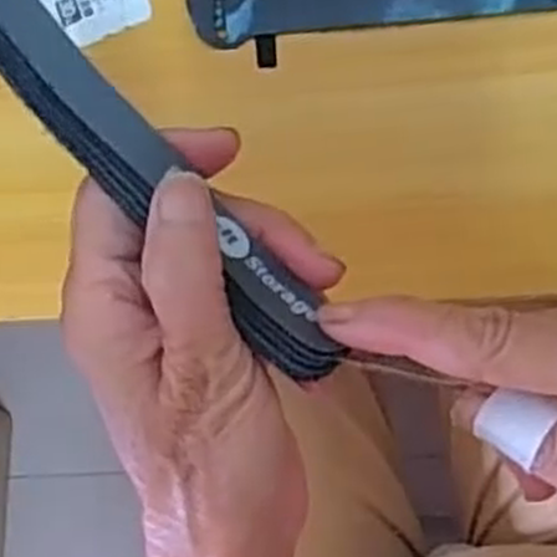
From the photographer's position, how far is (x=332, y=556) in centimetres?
47.3

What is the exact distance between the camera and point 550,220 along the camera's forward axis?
0.42 meters

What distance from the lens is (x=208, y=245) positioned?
0.800 feet

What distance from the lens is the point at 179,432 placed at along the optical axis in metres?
0.25

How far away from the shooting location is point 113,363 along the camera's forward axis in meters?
0.25

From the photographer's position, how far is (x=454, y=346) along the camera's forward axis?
0.23 meters

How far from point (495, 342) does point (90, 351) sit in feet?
0.34

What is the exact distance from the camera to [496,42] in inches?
16.87

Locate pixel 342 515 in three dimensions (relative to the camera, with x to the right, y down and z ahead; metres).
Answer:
(0.032, 0.120, 0.484)

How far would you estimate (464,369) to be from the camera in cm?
23.6

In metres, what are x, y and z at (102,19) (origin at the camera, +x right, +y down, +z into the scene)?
(-0.080, -0.116, 0.446)

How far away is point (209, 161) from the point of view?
26.5 cm

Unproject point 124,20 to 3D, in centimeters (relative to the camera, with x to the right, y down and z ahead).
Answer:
(-7.0, -11.5, 44.6)
